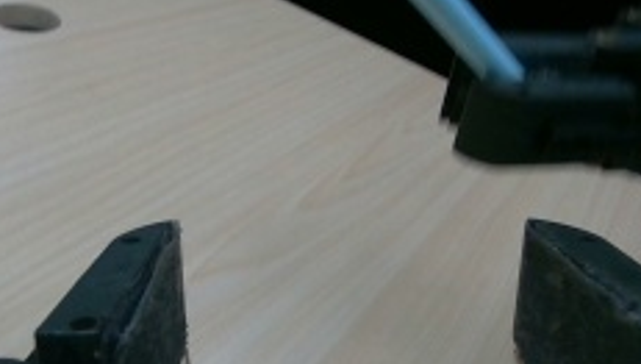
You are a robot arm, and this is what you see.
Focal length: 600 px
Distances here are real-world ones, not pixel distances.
Euclidean the spot at pixel [603, 90]–the spot at pixel [206, 190] ... 22.8 centimeters
the spot at pixel [43, 18] compared to the spot at pixel [206, 190], nearer ... the spot at pixel [206, 190]
range the spot at pixel [43, 18] to the spot at pixel [215, 312] ... 30.4 centimeters
